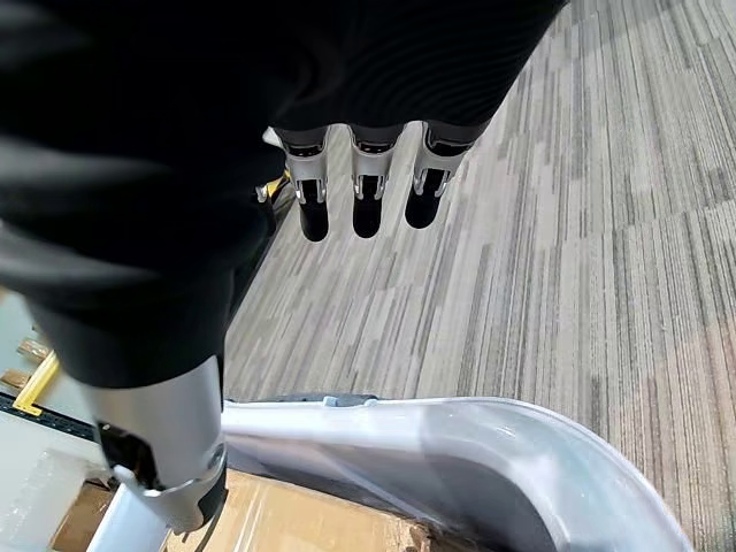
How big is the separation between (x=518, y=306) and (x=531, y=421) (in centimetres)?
59.4

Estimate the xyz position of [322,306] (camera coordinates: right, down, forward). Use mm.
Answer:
(-89, 40, 1129)

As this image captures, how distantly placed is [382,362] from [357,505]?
64.6 cm

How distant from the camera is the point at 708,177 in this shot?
0.517m

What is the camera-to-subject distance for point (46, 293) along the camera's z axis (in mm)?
49

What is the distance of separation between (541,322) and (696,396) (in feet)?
0.687

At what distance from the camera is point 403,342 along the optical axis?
0.798m

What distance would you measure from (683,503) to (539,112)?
82.3 cm

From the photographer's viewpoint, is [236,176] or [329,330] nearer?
[236,176]

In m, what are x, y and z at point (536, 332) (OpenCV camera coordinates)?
(0.300, 0.063, 0.585)

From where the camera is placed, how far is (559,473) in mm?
82

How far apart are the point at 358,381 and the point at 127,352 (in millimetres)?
808

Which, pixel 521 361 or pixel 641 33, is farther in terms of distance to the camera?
pixel 641 33

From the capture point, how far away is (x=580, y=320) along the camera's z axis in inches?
21.48

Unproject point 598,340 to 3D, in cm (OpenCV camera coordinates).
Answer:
(35.1, 6.7, 51.4)

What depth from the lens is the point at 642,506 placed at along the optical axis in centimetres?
7.0

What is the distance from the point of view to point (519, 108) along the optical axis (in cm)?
92.2

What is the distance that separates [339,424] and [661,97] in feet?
2.801

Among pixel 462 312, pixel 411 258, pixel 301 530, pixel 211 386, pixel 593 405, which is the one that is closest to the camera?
pixel 211 386

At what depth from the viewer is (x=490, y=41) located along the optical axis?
64 mm

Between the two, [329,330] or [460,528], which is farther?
[329,330]

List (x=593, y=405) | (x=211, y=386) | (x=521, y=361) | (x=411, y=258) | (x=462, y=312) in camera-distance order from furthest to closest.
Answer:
(x=411, y=258) → (x=462, y=312) → (x=521, y=361) → (x=593, y=405) → (x=211, y=386)

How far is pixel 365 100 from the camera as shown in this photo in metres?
0.073
